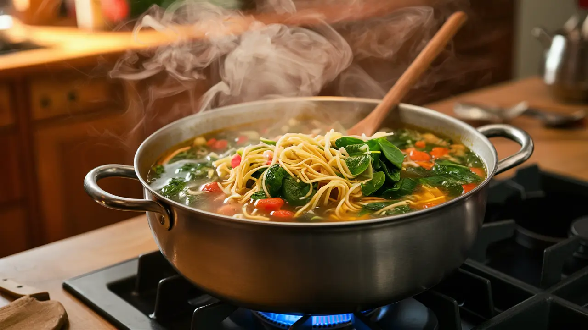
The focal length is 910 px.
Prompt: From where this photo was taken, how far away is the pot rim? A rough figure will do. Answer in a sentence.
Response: I'd say 63 centimetres.

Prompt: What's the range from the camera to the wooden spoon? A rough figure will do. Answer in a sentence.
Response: It's 90 centimetres away.

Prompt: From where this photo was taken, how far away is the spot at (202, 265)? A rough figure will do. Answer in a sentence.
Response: The spot at (202, 265) sits about 67 centimetres away.

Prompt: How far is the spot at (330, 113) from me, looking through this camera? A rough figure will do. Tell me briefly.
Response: 92 centimetres or so.

